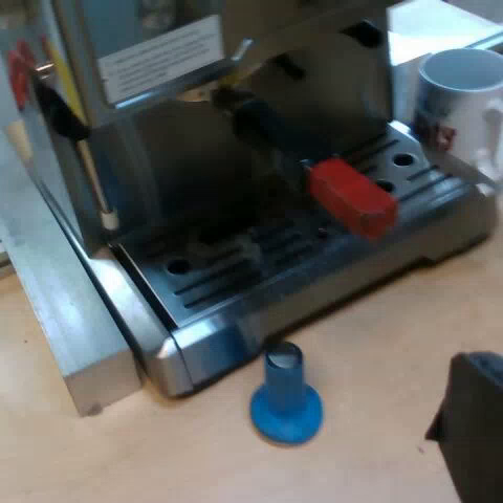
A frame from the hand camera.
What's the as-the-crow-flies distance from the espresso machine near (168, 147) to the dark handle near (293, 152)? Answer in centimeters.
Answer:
roughly 18 centimeters
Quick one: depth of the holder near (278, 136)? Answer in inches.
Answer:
Estimated at 14 inches.
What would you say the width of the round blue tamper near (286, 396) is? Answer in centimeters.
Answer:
I'd estimate 4 centimeters.
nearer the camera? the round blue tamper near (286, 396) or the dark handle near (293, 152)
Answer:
The nearer one is the dark handle.
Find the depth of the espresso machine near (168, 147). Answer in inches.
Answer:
That's 20 inches.
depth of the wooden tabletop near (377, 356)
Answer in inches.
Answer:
I'd estimate 19 inches.
